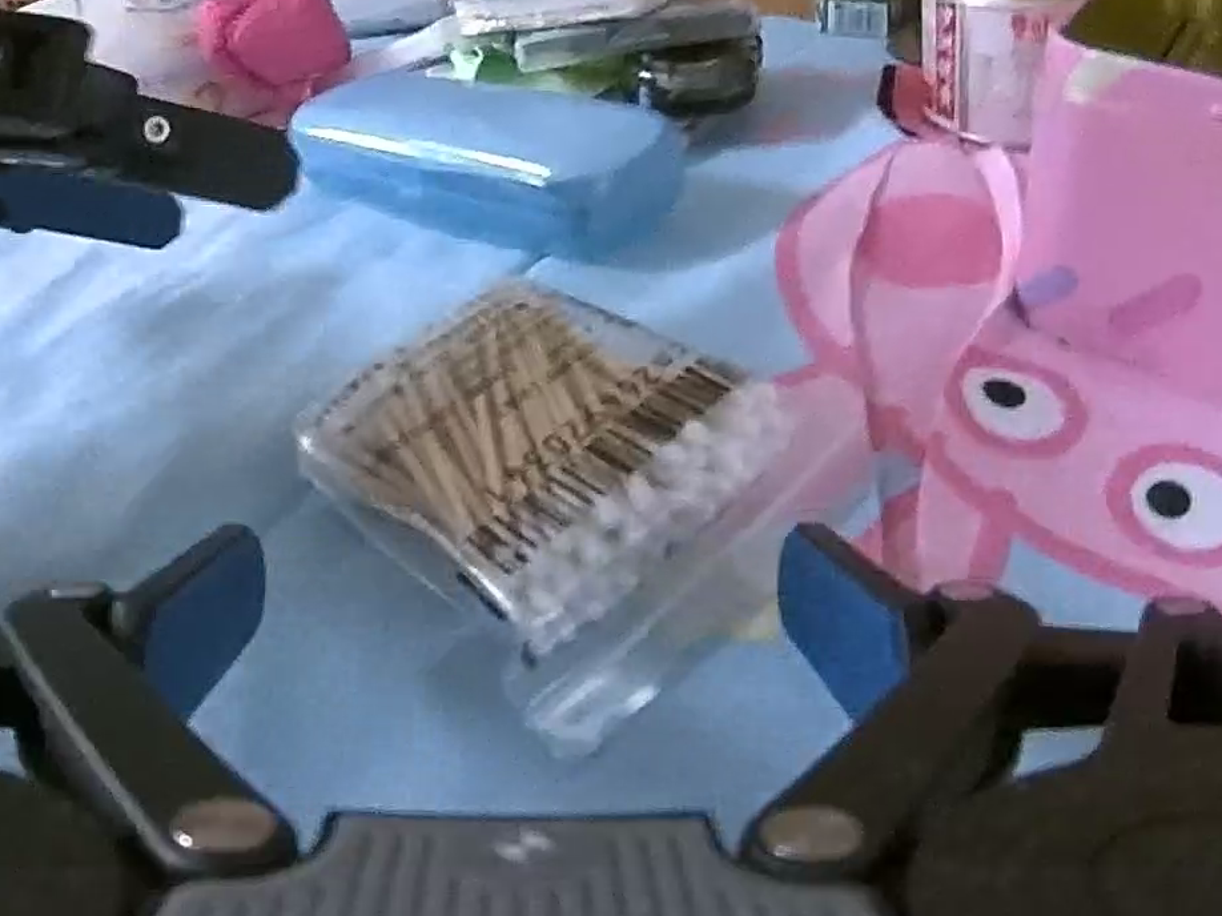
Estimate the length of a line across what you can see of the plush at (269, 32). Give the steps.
Real size ≈ 5.9 cm
Edges: (206, 64), (330, 2)
Size in the image = √((330 - 206)² + (64 - 2)²) = 139 px
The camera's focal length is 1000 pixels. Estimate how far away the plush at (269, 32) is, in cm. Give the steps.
Distance = focal length × real size / size in the image = 1000 × 5.9 / 139 = 42.4 cm
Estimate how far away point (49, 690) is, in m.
0.070
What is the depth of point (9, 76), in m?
0.140
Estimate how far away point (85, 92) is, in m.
0.155
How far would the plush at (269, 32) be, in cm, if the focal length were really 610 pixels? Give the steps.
Distance = focal length × real size / size in the image = 610 × 5.9 / 139 = 25.9 cm
